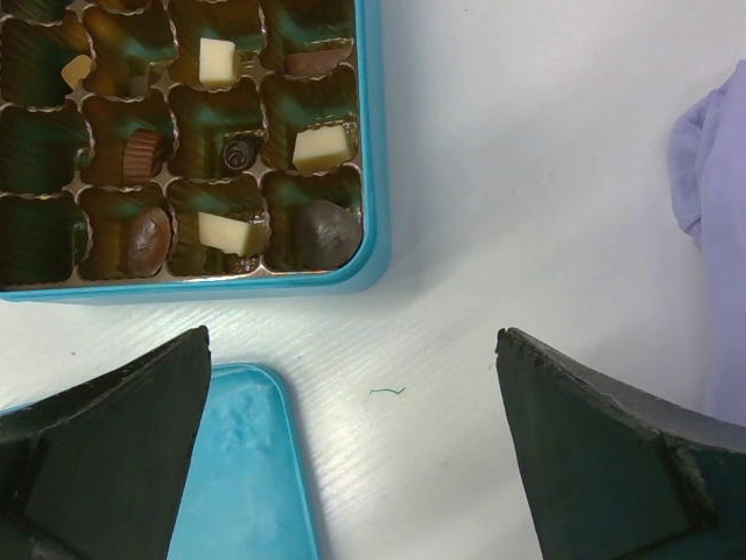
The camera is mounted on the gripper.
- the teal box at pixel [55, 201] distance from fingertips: 0.174 meters
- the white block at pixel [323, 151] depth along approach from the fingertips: 0.107 meters
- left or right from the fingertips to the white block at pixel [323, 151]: Left
